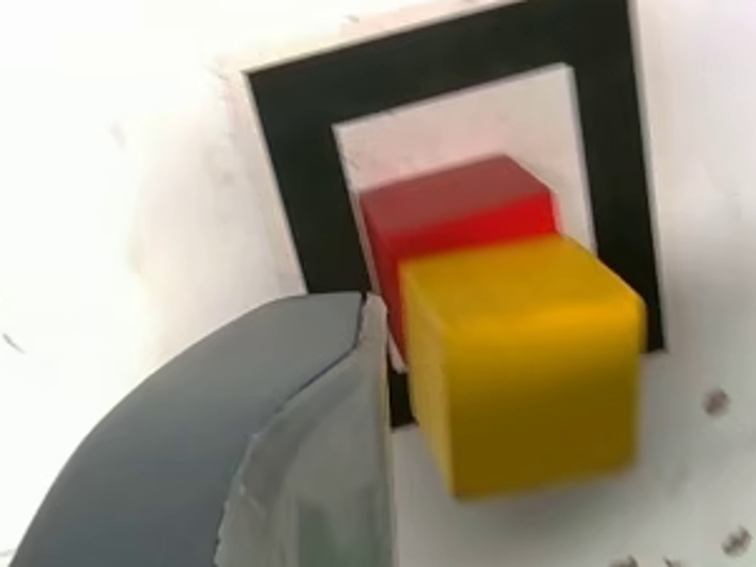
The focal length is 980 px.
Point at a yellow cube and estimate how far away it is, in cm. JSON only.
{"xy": [526, 332], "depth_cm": 18.7}
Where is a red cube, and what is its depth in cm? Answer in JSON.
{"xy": [475, 204], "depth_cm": 22.4}
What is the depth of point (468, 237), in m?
0.219
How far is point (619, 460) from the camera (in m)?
0.204
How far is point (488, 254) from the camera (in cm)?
21.5
